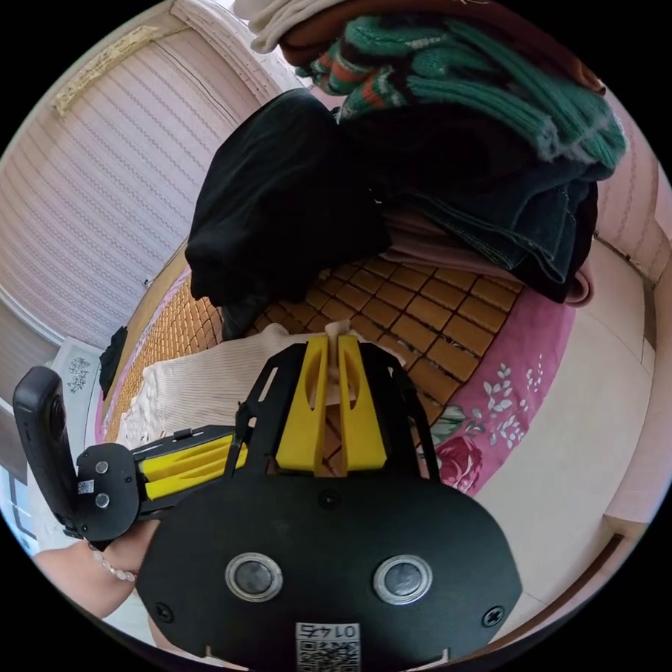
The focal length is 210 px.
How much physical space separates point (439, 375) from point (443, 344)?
0.03m

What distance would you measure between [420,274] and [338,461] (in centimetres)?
18.7

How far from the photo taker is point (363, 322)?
20.1 centimetres

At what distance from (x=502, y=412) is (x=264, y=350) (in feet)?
0.80

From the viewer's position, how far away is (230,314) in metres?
0.28

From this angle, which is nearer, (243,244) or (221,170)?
(243,244)

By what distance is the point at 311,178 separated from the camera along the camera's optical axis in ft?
0.49

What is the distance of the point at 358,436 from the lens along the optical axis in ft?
0.21

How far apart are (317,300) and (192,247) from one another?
180 millimetres

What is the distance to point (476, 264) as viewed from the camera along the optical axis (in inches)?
6.18

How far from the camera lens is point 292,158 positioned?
0.529 feet

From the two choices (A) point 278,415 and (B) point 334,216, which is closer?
(A) point 278,415

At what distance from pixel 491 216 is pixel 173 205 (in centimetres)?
186.5

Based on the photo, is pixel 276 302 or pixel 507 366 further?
pixel 276 302

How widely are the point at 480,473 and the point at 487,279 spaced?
0.17m

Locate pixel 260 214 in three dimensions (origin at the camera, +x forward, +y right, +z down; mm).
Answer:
(158, -67, -108)

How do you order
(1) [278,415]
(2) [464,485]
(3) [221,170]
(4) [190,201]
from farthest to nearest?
(4) [190,201] > (3) [221,170] > (2) [464,485] > (1) [278,415]

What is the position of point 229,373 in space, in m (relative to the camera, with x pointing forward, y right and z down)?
(0.252, -0.142, 0.049)

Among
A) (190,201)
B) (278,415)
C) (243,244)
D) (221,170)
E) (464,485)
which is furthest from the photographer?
(190,201)

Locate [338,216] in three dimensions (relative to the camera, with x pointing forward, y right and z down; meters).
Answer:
(0.162, 0.002, -0.102)

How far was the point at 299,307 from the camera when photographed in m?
0.25

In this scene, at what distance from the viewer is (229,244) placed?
160 millimetres

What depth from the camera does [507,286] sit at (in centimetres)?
14.6
